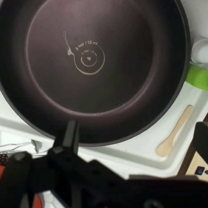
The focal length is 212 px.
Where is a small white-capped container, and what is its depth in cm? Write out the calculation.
Position in the image: (204, 52)
Endpoints: (203, 63), (206, 37)
Size in pixels = √((206 - 203)² + (63 - 37)²) = 26 px
Physical size ≈ 3.8 cm
Distance from the camera = focal length × physical size / size in pixels = 212 × 3.8 / 26 = 31.0 cm
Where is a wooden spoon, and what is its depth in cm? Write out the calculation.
Position in the image: (174, 134)
Endpoints: (158, 156), (193, 108)
Size in pixels = √((193 - 158)² + (156 - 108)²) = 59 px
Physical size ≈ 12.6 cm
Distance from the camera = focal length × physical size / size in pixels = 212 × 12.6 / 59 = 45.3 cm
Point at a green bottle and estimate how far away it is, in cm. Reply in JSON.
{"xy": [206, 80], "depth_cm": 29.9}
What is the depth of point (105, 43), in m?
0.37
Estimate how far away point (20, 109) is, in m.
0.37
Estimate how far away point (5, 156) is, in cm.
49.4
